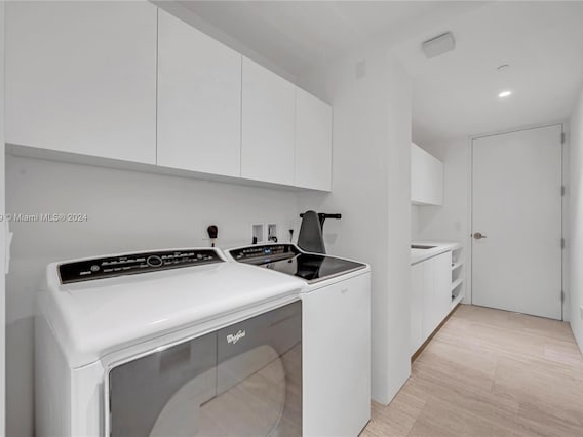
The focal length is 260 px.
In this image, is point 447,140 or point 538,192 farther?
point 447,140

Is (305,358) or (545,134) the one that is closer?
(305,358)

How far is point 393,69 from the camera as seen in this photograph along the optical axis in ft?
5.89

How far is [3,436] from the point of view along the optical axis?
15.7 inches

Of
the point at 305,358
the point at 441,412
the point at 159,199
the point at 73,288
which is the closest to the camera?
the point at 73,288

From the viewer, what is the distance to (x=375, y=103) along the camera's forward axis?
5.87 feet

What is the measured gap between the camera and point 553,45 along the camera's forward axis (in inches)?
69.6

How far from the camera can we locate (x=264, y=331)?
0.92 meters

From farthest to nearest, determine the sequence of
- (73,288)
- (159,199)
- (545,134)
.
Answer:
1. (545,134)
2. (159,199)
3. (73,288)

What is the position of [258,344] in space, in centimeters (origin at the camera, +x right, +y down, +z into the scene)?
(-12, 43, 90)

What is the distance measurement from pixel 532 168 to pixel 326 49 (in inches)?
124

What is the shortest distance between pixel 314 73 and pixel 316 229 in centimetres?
127

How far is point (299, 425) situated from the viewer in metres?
1.08

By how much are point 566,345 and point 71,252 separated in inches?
156

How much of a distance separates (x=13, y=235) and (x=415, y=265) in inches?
95.2

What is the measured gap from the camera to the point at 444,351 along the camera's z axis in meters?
2.46

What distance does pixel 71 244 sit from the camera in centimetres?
108

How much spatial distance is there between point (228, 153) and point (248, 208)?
565 millimetres

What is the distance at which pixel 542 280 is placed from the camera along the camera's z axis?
3296mm

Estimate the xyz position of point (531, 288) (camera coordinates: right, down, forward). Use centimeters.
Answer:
(297, 87, 336)

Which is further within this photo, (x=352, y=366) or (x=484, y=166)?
(x=484, y=166)

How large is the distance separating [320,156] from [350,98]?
0.47 metres

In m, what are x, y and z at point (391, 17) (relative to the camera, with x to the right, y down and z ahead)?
(0.58, -1.18, 1.56)
